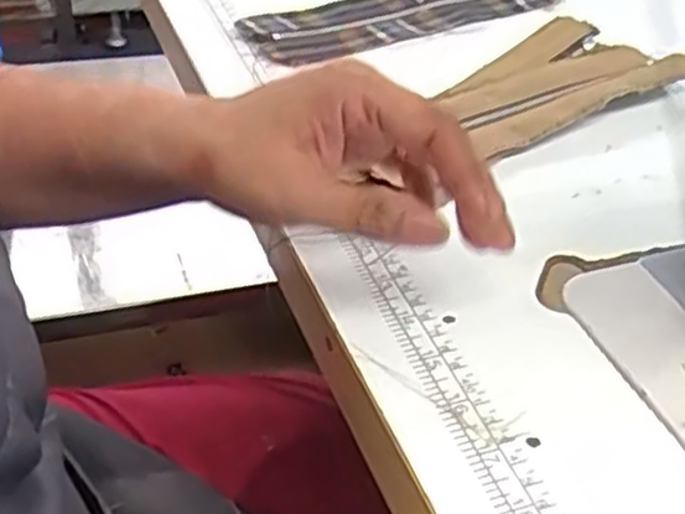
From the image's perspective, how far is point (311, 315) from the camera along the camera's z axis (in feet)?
1.273

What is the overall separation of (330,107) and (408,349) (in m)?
0.107

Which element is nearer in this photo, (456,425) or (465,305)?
(456,425)

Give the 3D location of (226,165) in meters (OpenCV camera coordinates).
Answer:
(-0.045, -0.036, 0.332)

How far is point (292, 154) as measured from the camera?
0.327 m

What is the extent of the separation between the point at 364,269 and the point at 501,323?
66 millimetres

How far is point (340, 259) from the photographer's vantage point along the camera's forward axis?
1.305 ft

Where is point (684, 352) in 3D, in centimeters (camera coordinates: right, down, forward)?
(14.7, 4.1, 37.5)

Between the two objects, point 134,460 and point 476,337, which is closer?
point 476,337

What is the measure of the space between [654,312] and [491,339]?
83 millimetres

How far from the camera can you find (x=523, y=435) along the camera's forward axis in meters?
0.328

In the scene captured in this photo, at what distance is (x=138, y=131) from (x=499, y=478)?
0.197 meters

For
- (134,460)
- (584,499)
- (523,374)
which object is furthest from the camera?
(134,460)

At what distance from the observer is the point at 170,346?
3.394ft

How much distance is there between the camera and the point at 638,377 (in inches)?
14.19

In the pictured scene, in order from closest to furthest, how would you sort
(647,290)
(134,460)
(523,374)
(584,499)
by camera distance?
(584,499), (523,374), (647,290), (134,460)

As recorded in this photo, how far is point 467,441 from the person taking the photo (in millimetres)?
325

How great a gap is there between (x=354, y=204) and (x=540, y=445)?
0.375 ft

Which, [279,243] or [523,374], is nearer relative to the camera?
[523,374]

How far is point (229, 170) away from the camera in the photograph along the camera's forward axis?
332mm

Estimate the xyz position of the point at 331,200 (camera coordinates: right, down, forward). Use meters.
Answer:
(-0.004, -0.022, 0.326)

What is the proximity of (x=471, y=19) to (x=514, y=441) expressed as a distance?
361 mm

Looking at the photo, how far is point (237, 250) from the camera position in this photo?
76.0 centimetres
